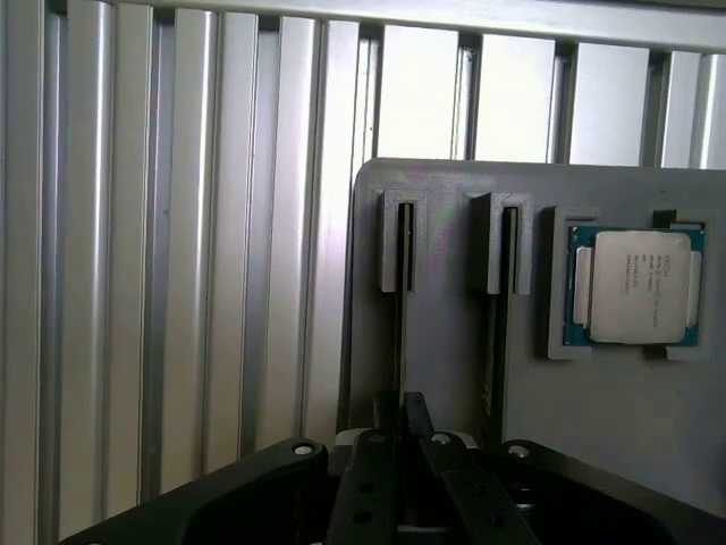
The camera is 180 mm above the work surface.
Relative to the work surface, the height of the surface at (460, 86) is 0 mm.
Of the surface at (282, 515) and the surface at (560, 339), the surface at (282, 515) is higher.
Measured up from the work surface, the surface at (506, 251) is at 34 mm.
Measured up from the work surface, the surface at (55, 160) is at 0 mm.
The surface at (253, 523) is 91 mm above the work surface.
